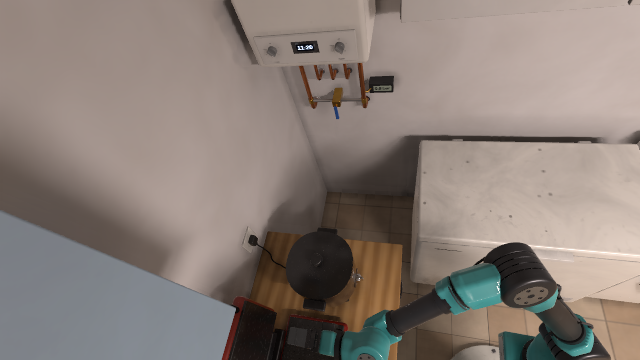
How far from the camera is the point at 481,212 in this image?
134.4cm

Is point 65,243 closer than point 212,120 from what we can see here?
Yes

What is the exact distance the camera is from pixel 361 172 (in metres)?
2.197

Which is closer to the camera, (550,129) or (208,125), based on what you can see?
(208,125)

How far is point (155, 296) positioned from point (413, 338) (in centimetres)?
186.2

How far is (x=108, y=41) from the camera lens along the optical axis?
644 mm

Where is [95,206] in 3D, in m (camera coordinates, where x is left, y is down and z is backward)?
(0.450, 0.053, -0.635)

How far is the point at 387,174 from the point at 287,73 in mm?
1001

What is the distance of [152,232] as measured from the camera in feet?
2.570

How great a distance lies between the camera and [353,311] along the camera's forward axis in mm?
1197

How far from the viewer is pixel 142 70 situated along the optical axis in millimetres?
729

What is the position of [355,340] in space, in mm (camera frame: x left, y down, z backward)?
(-86, 388, -766)

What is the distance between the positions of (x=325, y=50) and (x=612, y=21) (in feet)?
3.236

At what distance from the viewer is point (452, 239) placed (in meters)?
1.314

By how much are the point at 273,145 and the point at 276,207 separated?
30.3cm

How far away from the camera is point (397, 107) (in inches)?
63.07

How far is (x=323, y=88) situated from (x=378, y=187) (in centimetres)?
100.3

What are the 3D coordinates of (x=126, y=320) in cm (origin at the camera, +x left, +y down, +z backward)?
(21.9, 15.9, -35.8)

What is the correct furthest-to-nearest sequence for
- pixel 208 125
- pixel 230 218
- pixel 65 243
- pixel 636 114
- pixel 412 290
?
1. pixel 412 290
2. pixel 636 114
3. pixel 230 218
4. pixel 208 125
5. pixel 65 243

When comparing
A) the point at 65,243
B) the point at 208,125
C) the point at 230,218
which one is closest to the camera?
the point at 65,243

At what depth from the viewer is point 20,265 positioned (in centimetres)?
25.6

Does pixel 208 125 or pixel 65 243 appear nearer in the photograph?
pixel 65 243

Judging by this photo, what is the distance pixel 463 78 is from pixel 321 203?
4.350ft
